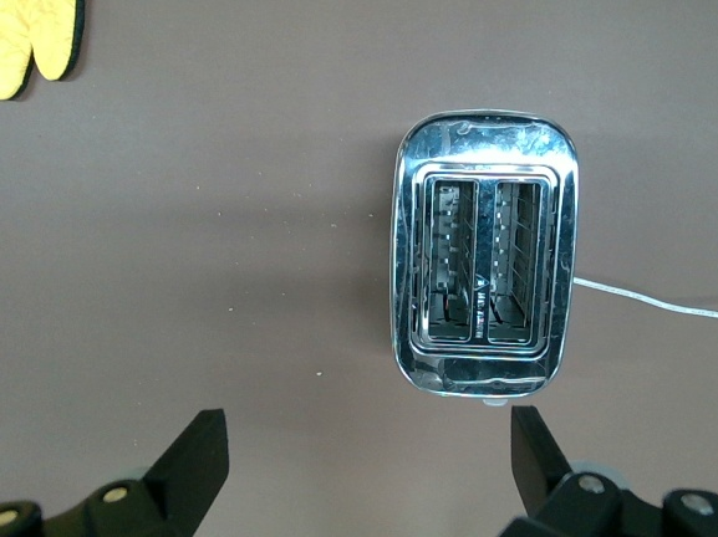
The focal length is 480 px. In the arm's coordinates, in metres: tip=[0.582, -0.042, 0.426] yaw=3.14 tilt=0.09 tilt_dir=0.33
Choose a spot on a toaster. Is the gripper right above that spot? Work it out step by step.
Toaster: pixel (485, 257)
Going straight down, the gripper lands at: (411, 267)
Offset right in the picture ≈ 0.063 m
Offset up in the picture ≈ 0.008 m
Picture right, in the arm's axes = (cos(yaw), sin(yaw)) = (cos(3.14), sin(3.14)) = (-1.000, 0.002)
Picture up, in the arm's axes = (-sin(yaw), cos(yaw)) = (-0.002, -1.000)
Move = offset right * picture right + offset up * picture up = 0.063 * (-1.000, 0.002) + 0.008 * (-0.002, -1.000) = (-0.063, -0.008) m
Goal = tip + move = (0.582, -0.042) + (-0.063, -0.008) = (0.519, -0.050) m
Distance to move = sqrt((-0.063)^2 + (-0.008)^2) = 0.064 m
Lined up (within 0.02 m)? 0.064 >= 0.02, so no
